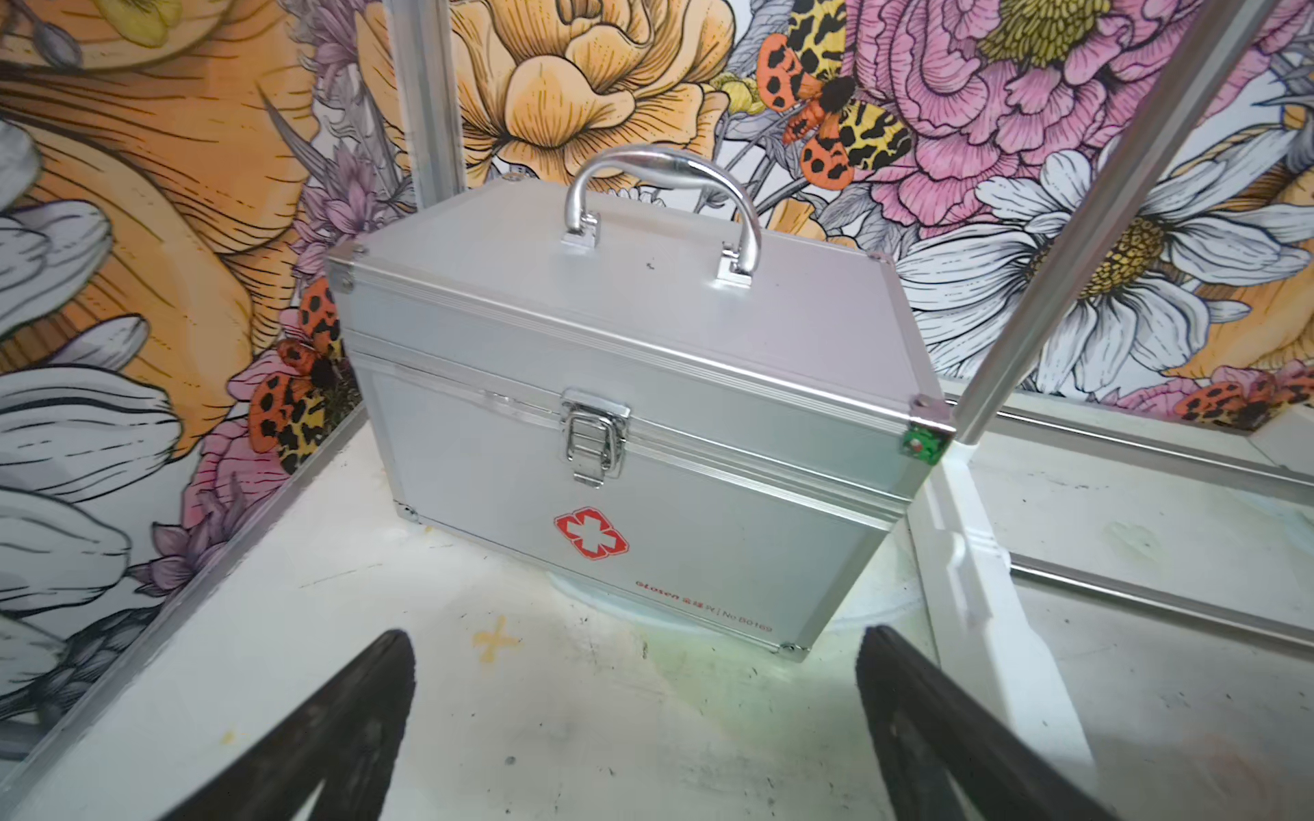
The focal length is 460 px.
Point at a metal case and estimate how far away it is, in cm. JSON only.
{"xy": [664, 425], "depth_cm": 17.7}
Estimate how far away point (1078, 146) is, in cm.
38.8
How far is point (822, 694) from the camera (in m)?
0.241
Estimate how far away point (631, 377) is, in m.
0.171
